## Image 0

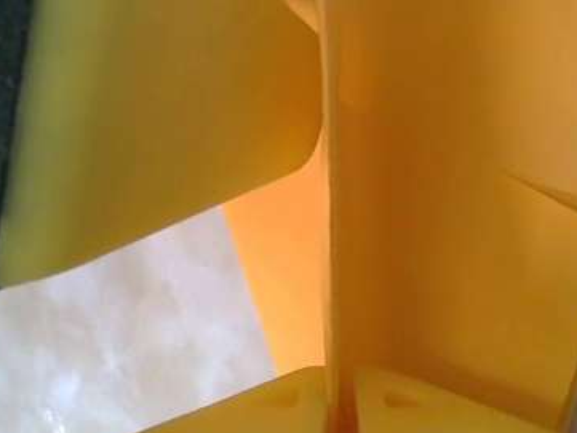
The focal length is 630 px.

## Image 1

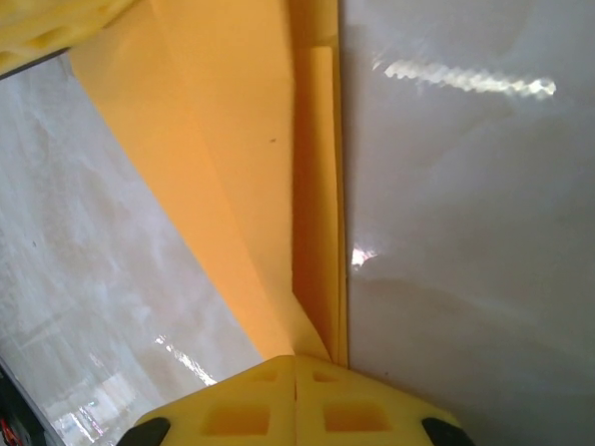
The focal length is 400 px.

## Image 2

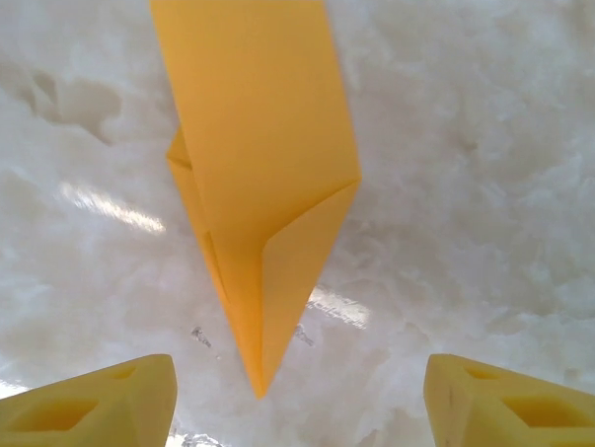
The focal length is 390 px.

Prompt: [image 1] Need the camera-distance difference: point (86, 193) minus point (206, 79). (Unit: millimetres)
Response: Point (86, 193) is farther by 58 mm.

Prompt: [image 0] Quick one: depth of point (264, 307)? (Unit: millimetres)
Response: 115 mm, roughly.

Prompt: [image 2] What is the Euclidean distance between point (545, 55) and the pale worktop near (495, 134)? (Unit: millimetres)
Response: Somewhere around 70 mm.

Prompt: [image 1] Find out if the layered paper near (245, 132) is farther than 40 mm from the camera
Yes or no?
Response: Yes

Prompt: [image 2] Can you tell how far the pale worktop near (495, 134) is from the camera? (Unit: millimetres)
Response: Its depth is about 248 mm.

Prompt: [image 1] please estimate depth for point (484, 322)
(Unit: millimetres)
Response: It's roughly 61 mm from the lens.

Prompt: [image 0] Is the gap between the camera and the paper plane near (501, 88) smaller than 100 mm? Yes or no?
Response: Yes

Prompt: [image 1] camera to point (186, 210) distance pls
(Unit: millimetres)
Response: About 102 mm.

